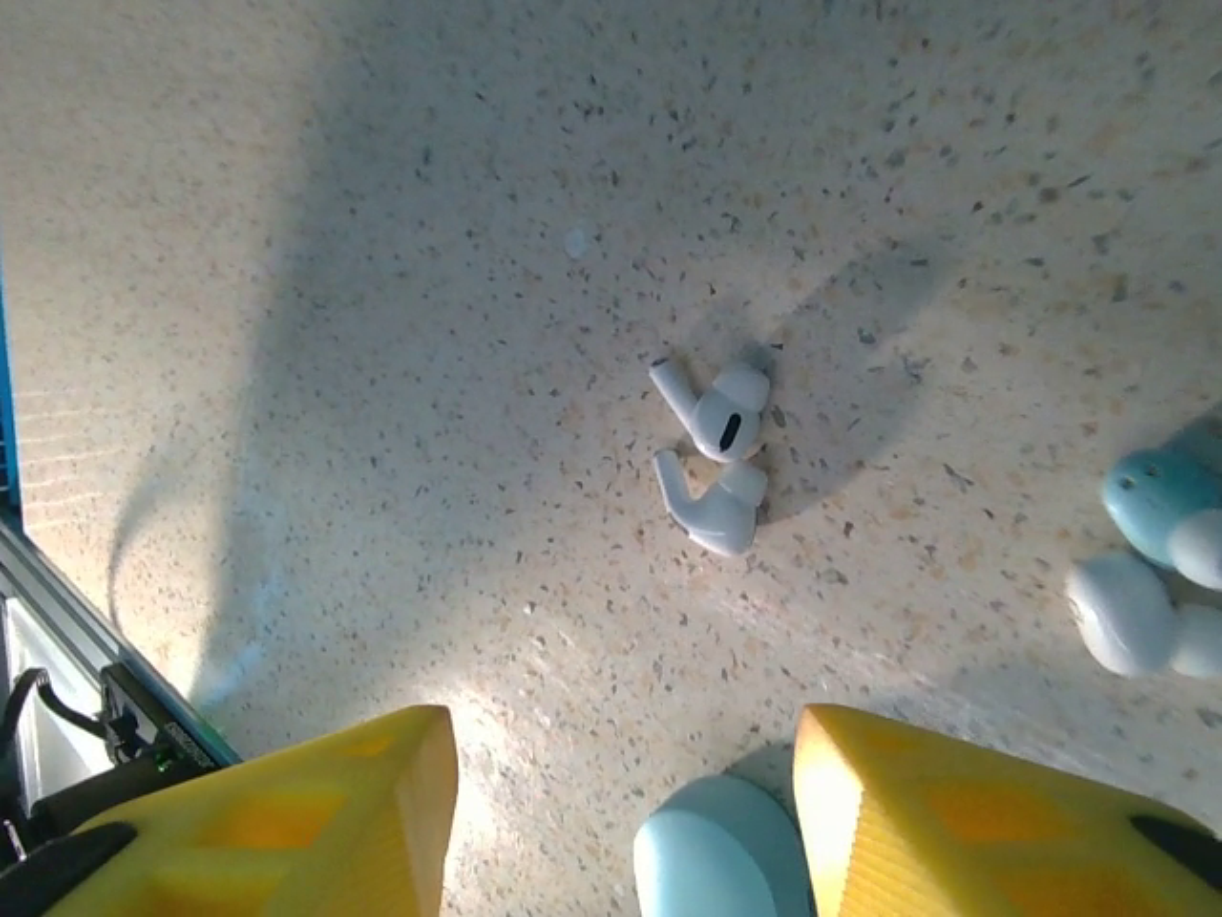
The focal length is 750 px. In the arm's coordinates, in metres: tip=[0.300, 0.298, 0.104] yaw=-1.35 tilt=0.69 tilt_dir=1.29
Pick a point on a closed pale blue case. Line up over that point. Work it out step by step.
Closed pale blue case: pixel (709, 860)
Spot straight below the gripper: (864, 570)
Offset right in the image ≈ -0.026 m
Offset up in the image ≈ -0.069 m
Image right, in the arm's axes = (cos(yaw), sin(yaw)) = (cos(-1.35), sin(-1.35)) = (0.219, -0.976)
Image up, in the arm's axes = (-sin(yaw), cos(yaw)) = (0.976, 0.219)
Move = offset right × image right + offset up × image up = -0.026 × (0.219, -0.976) + (-0.069) × (0.976, 0.219) = (-0.073, 0.010) m
Target = tip + move = (0.300, 0.298) + (-0.073, 0.010) = (0.227, 0.308) m
Length of the move = √((-0.073)² + 0.010²) = 0.074 m
Lined up before the move (within 0.02 m)? 0.074 ≥ 0.02, so no
